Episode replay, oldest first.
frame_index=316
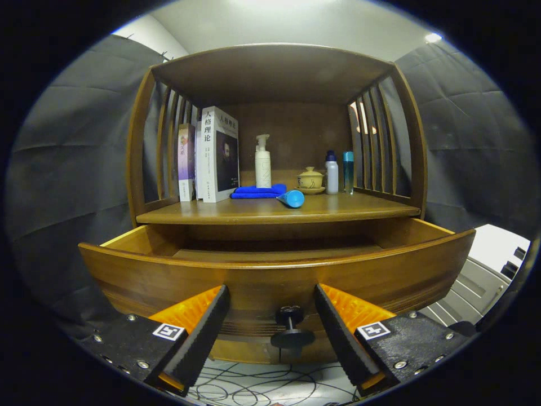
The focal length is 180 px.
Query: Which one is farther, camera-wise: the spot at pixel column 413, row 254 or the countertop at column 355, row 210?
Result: That would be the countertop at column 355, row 210.
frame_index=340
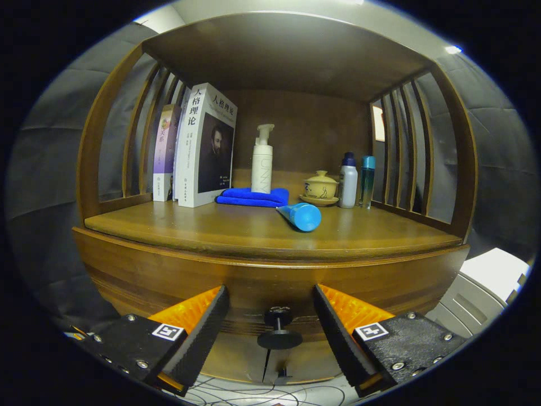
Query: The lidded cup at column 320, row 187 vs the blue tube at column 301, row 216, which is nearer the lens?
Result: The blue tube.
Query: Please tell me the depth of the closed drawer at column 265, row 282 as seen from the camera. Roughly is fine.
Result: Depth: 13 cm.
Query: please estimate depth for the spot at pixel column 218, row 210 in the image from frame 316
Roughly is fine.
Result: Roughly 32 cm from the viewpoint.
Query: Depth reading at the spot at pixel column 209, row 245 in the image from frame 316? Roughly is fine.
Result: Estimated at 42 cm.
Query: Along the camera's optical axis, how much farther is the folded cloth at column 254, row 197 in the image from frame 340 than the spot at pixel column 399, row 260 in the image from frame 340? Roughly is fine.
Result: 22 cm farther.
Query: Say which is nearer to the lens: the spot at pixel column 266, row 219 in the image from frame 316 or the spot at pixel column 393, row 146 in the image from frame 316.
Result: The spot at pixel column 266, row 219 in the image from frame 316 sits closer.
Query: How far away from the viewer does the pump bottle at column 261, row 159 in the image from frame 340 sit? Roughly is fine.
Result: 38 cm.
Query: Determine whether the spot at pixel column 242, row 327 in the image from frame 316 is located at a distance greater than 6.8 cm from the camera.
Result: Yes
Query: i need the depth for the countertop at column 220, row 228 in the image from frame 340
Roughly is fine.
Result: Depth: 19 cm.
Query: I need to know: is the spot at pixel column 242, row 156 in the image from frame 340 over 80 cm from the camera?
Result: No
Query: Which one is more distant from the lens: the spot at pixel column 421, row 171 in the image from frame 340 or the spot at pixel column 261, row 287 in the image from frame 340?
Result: Farther: the spot at pixel column 421, row 171 in the image from frame 340
